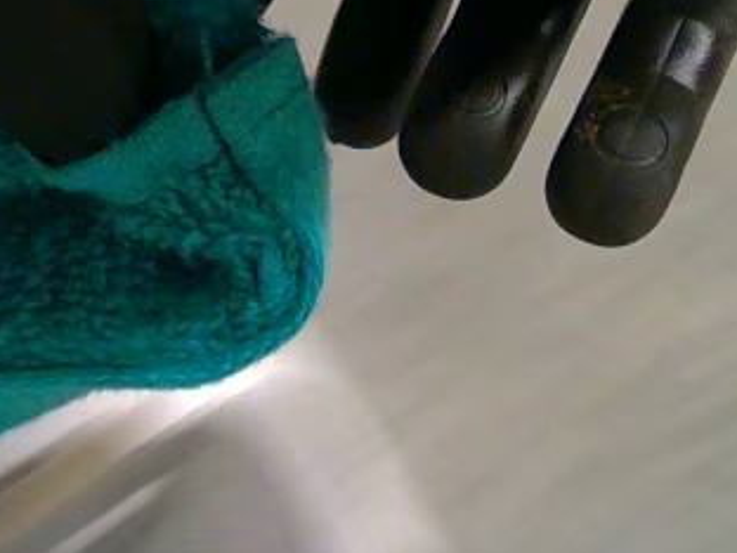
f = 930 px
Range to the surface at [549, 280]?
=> Close to 22.6 inches.
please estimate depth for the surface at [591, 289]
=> About 22.4 inches from the camera.
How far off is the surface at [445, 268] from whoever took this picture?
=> 23.1 inches or so.
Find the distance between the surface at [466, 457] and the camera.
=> Looks like 24.4 inches.
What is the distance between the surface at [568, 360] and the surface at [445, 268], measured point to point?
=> They're about 3.7 inches apart.
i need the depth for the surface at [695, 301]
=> It's roughly 22.0 inches from the lens.
